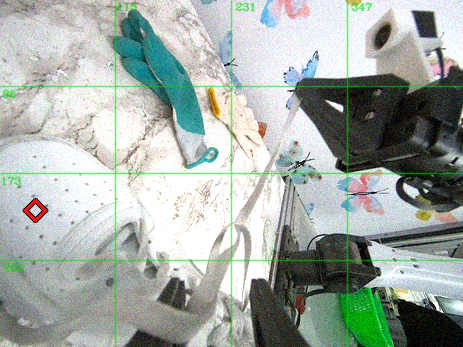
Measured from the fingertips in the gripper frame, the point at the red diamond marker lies 9.4 centimeters to the left, 2.8 centimeters up and 2.0 centimeters forward.
